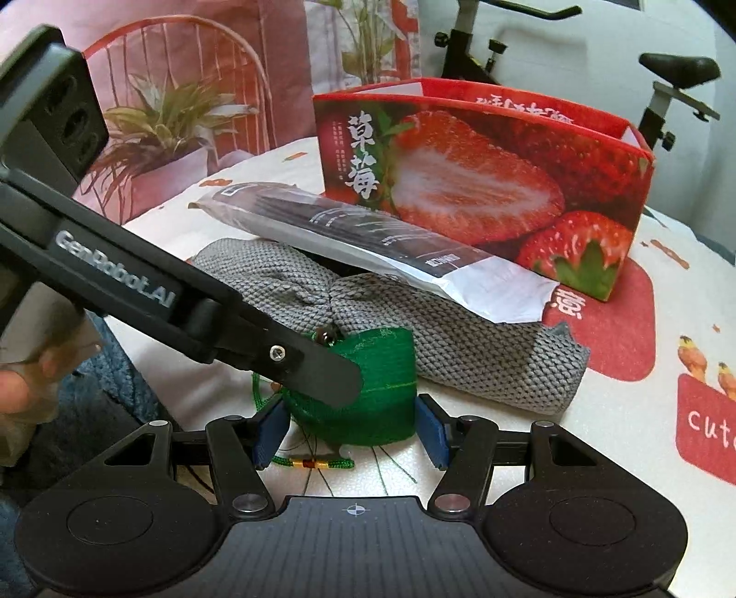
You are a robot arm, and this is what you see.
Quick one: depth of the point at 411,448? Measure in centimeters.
I'd estimate 16.5 cm.
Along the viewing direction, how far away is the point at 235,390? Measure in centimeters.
20.6 cm.
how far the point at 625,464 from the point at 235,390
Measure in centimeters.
Straight line: 24.0 cm.
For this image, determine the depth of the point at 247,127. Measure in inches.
I'd estimate 20.8 in.
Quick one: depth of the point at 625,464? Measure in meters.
About 0.132 m.
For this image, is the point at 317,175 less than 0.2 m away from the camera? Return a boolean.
False
